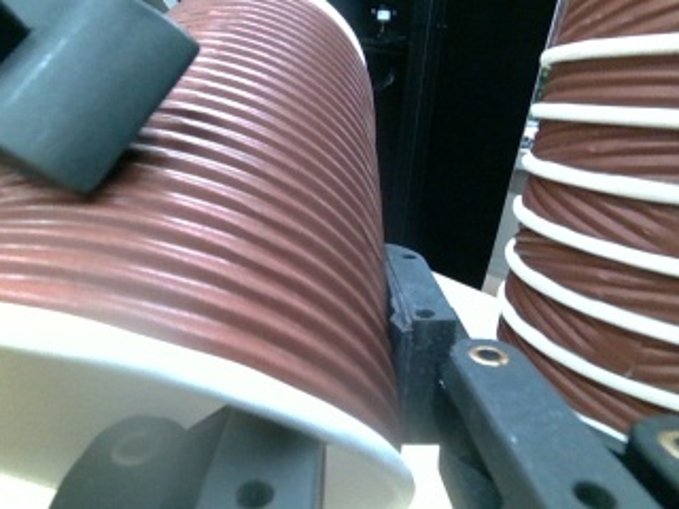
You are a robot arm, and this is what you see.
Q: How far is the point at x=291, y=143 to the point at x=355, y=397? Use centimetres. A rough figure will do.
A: 4
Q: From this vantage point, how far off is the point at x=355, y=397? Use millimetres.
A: 63
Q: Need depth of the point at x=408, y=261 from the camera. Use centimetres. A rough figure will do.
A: 10
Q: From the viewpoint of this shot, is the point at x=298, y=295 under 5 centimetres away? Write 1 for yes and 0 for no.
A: 0
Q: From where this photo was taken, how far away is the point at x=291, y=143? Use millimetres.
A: 78
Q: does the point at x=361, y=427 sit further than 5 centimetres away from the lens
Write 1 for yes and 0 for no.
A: 1
